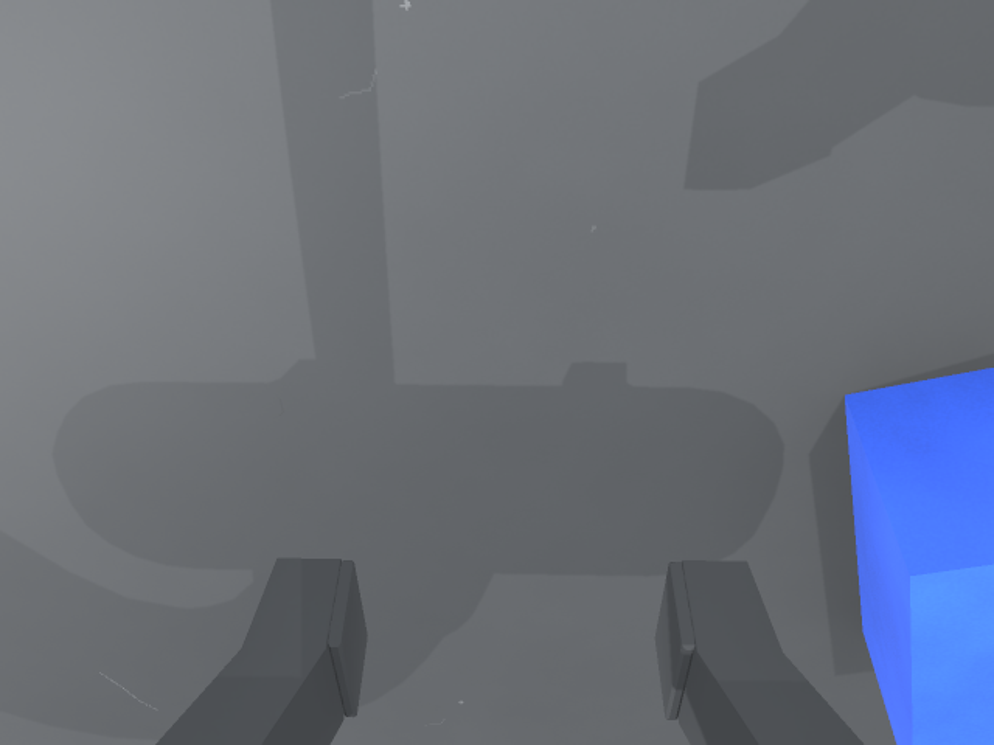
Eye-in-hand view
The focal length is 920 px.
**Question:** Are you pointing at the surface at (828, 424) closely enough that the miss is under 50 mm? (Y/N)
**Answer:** N

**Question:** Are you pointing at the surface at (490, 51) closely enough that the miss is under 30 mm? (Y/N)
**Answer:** N

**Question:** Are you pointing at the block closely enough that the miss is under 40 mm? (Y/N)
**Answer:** N

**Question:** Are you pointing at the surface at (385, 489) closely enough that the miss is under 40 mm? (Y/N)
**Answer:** N

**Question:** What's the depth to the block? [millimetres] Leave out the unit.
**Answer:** 182

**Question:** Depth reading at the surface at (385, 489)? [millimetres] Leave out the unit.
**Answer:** 246

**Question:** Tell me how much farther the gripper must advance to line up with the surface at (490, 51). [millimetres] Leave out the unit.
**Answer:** 77

